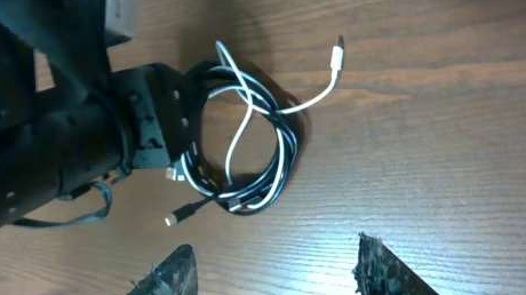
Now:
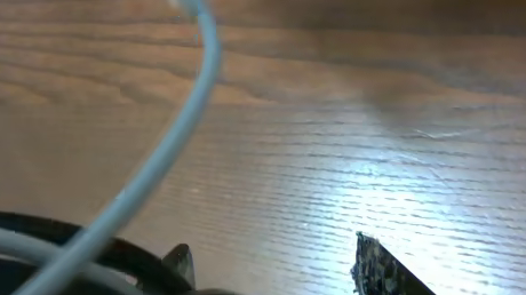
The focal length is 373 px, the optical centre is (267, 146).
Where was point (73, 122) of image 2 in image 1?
hidden
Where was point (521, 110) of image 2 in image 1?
[411, 101]
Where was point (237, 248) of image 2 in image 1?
[262, 211]
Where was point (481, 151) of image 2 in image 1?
[397, 124]
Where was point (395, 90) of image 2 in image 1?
[352, 98]
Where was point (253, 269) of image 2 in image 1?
[272, 224]
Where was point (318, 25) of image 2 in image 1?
[312, 70]
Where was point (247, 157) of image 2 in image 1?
[271, 147]
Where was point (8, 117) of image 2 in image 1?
hidden
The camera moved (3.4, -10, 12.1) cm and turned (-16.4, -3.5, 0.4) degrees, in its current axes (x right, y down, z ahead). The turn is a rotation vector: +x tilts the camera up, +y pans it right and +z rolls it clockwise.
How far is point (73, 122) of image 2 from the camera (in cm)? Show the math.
Same point in image 1: hidden, so can't triangulate
Estimated depth ≈ 26.5 cm
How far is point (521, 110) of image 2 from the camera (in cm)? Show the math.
Same point in image 1: (411, 101)
Lens distortion: small
With the camera's turn undone = (411, 101) rotated by (16.4, 3.5, -0.4) degrees = (451, -19)
Shift in y = -19 - 110 = -129 px
Pixels from centre = -19 - 146 = -165 px
Depth = (focal length × move down - pixels from centre × move ahead) / shift = (373 × (-10) - (-165) × 12.1) / (-129) = (-3730 - (-1996.5)) / (-129) = -1733.5 / (-129) = 13.4 cm
